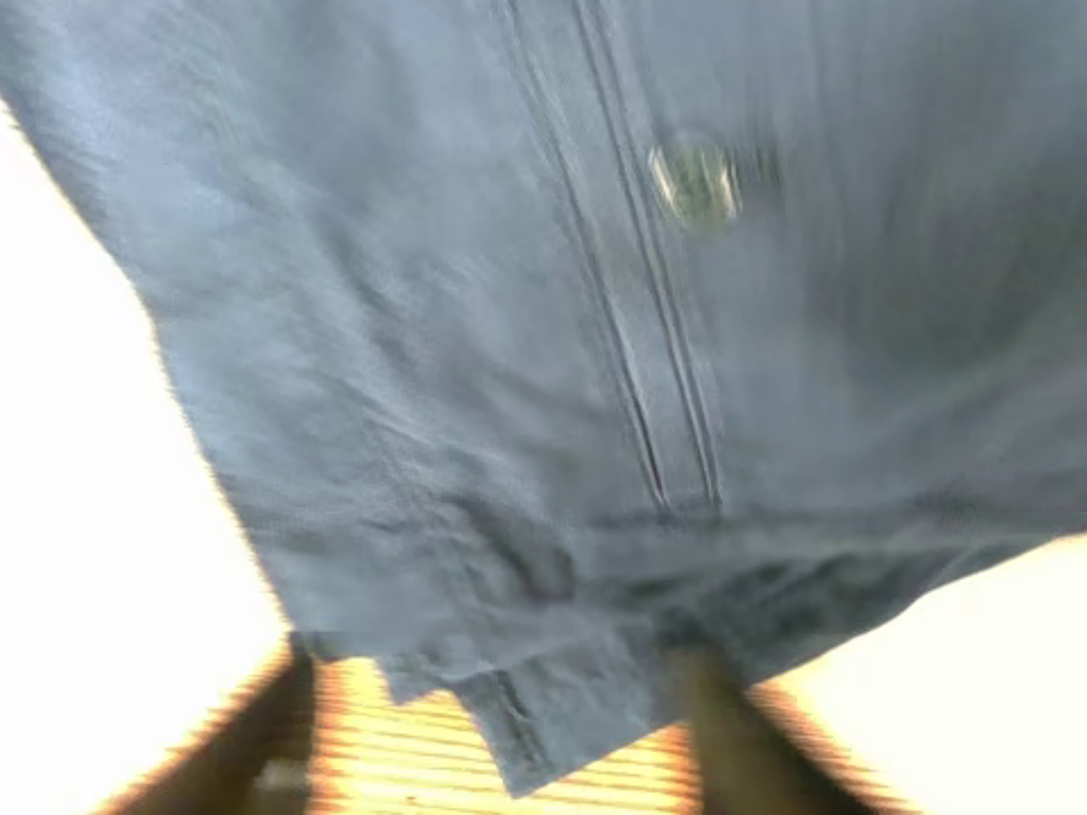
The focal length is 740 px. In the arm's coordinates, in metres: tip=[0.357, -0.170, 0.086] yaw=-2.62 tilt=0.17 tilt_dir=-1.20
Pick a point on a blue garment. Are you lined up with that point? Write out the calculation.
Blue garment: at (569, 410)
Where the gripper would land: (496, 430)
Gap right in the picture ≈ 0.019 m
Gap up in the picture ≈ 0.005 m
Picture right, in the arm's axes = (cos(yaw), sin(yaw)) = (cos(-2.62), sin(-2.62)) = (-0.867, -0.498)
Picture up, in the arm's axes = (-sin(yaw), cos(yaw)) = (0.498, -0.867)
Move = gap right · picture right + gap up · picture up = 0.019 · (-0.867, -0.498) + 0.005 · (0.498, -0.867) = (-0.014, -0.014) m
Goal = tip + move = (0.357, -0.170) + (-0.014, -0.014) = (0.343, -0.184) m
Length of the move = √((-0.014)² + (-0.014)²) = 0.01980 m
Lined up (within 0.02 m)? 0.01980 < 0.02, so yes
